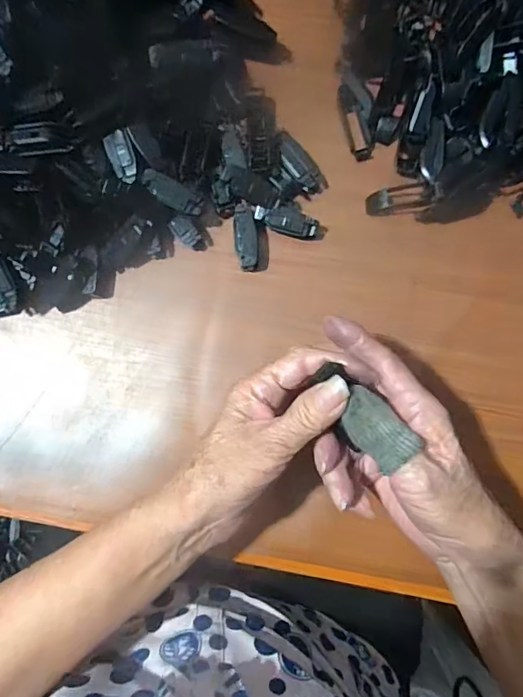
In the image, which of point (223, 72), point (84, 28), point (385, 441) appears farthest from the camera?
point (223, 72)

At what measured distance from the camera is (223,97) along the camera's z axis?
0.362m

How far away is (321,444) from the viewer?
26.5 centimetres

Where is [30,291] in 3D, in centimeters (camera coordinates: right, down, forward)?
(-17.8, -4.4, 35.7)

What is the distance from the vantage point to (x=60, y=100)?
0.317m

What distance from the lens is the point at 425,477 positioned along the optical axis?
24.4cm

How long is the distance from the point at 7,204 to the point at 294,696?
387mm

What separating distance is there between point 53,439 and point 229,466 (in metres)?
0.188

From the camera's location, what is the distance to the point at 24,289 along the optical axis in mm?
353

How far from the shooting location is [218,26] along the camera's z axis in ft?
1.178

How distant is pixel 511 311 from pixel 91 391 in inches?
13.49

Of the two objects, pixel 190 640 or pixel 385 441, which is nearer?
pixel 385 441

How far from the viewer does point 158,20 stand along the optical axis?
13.27 inches

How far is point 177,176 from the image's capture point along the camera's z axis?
0.345m

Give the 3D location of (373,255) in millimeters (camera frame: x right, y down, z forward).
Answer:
(88, -73, 376)

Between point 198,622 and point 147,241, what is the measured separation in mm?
295

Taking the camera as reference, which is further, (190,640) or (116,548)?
(190,640)

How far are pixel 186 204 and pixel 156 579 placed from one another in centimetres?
25.2

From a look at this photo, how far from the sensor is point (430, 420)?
9.97 inches

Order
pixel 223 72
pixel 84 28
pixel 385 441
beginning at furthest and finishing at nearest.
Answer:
pixel 223 72
pixel 84 28
pixel 385 441

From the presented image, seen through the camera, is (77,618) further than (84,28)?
No

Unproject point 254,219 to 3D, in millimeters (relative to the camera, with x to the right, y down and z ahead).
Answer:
(-6, -98, 362)

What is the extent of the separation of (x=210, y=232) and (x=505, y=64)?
0.257 m
